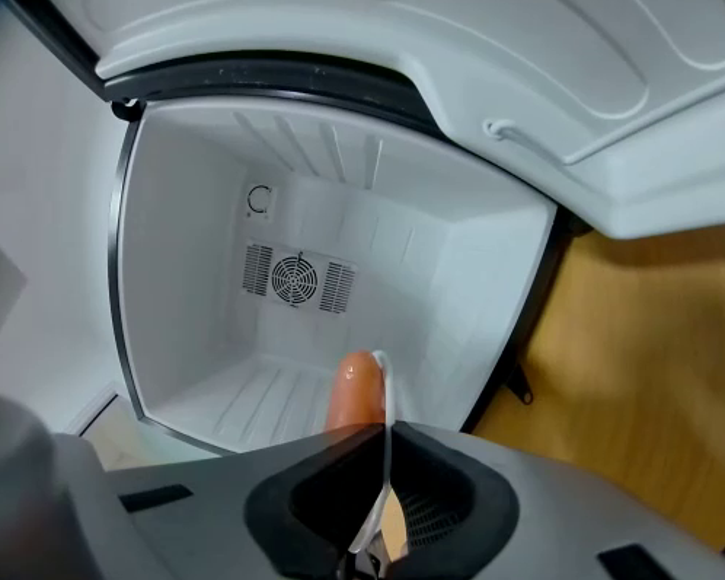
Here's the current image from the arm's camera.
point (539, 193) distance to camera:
16 cm
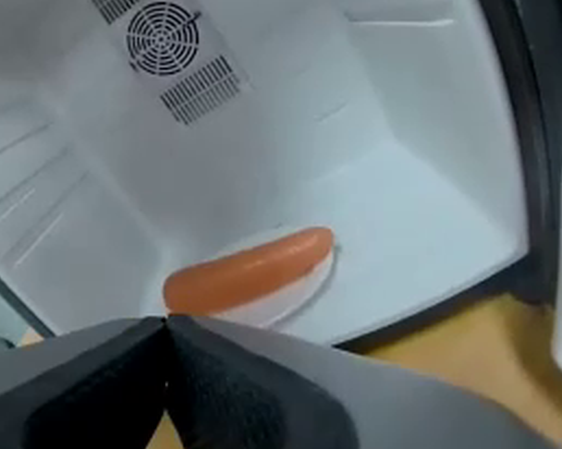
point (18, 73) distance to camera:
28 cm
